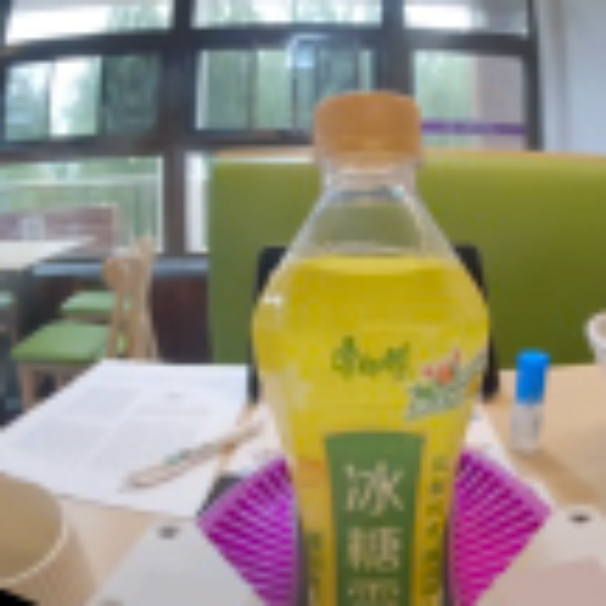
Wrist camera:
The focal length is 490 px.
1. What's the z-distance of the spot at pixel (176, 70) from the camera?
107.5 in
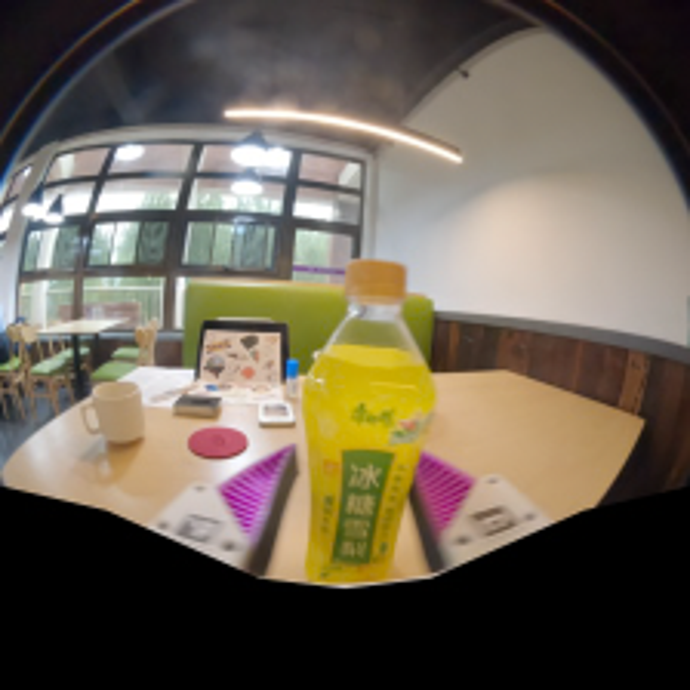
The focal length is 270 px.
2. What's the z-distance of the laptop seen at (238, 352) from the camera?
26.0 in
